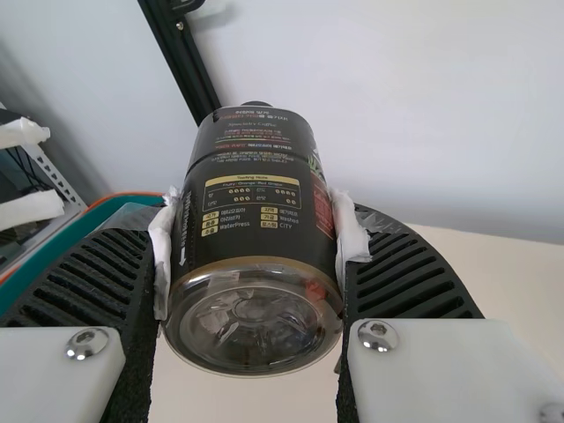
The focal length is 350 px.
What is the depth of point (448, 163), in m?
0.469
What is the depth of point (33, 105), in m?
1.015
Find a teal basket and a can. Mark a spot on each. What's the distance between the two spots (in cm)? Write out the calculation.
Teal basket: at (14, 285), depth ≈ 61.4 cm
Can: at (256, 303), depth ≈ 9.6 cm
Offset across the image ≈ 48.6 cm
Depth offset = 61.4 - 9.6 = 51.8 cm
Total distance = √(offset across the image² + depth offset²) = √(48.6² + 51.8²) = 71.0 cm
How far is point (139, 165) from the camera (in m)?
0.924
